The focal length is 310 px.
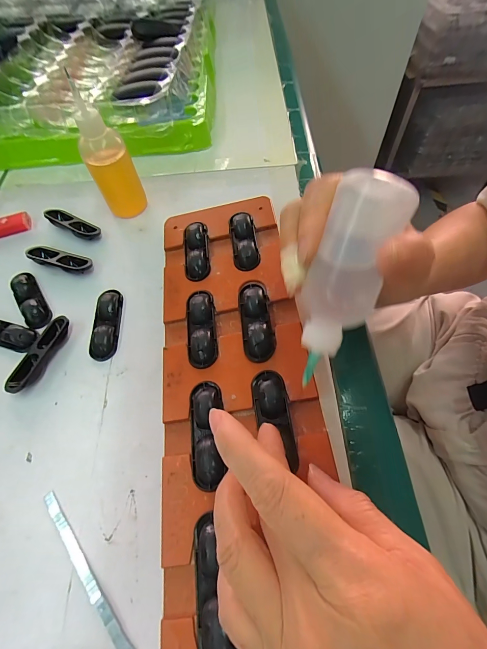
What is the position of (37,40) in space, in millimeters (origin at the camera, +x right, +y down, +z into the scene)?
(-296, -408, 452)

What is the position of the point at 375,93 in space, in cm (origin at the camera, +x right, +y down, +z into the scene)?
(45.7, -80.1, 108.9)

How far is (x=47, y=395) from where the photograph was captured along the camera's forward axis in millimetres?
221

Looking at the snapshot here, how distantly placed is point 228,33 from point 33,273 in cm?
47.1

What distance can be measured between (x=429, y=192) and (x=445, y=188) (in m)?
0.096

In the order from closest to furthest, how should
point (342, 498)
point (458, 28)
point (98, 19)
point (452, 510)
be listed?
point (342, 498) → point (452, 510) → point (98, 19) → point (458, 28)

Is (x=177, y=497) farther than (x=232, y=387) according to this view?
No

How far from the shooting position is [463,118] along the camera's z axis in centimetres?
106.5

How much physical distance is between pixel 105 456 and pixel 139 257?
0.544 feet

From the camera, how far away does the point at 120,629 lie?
6.23 inches

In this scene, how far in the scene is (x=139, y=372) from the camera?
22.5cm

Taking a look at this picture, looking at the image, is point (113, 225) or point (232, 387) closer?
point (232, 387)

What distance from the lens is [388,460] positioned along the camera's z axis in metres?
0.188

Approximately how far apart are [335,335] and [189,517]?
0.126 m

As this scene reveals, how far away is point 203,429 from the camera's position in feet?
0.627

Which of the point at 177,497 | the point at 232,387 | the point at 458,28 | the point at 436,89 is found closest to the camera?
the point at 177,497

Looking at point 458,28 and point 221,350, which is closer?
point 221,350

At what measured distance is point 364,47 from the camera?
85.9cm

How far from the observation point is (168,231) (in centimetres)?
27.9

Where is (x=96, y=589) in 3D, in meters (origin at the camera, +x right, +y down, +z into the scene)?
(-0.077, 0.139, 0.165)

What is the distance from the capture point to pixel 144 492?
0.620ft

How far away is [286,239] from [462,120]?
132.5cm

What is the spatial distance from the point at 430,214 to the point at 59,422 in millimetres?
1647
